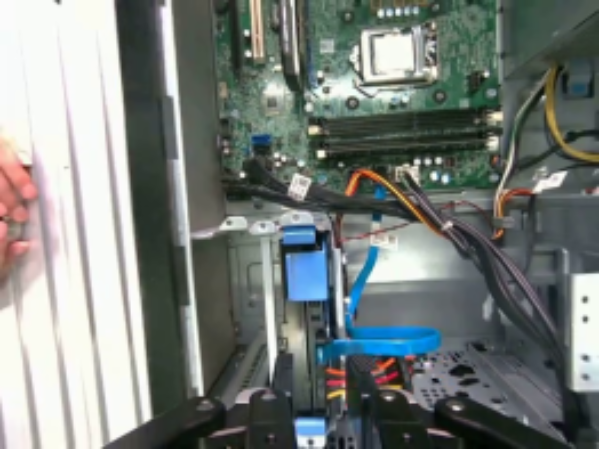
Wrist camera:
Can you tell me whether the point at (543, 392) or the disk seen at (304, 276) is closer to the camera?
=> The disk seen at (304, 276)
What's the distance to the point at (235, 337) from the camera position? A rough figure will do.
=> 355 millimetres
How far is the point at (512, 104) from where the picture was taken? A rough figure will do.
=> 326 millimetres
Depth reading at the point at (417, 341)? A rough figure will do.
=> 197 millimetres
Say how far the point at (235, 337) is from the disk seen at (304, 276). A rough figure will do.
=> 185 millimetres
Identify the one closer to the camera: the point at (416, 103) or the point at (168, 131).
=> The point at (168, 131)
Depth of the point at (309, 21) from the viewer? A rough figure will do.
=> 326 millimetres
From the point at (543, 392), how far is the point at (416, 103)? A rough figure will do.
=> 245 millimetres
